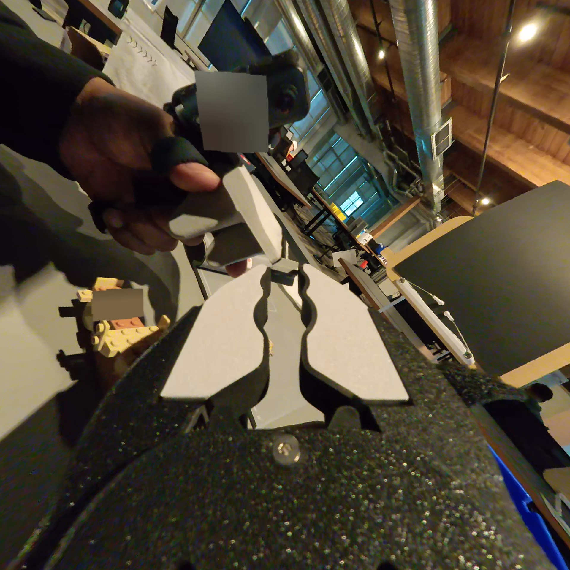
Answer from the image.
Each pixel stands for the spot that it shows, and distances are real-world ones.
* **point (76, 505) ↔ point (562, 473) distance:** 206 cm
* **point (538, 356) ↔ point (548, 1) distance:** 372 cm
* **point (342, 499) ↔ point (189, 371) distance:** 5 cm
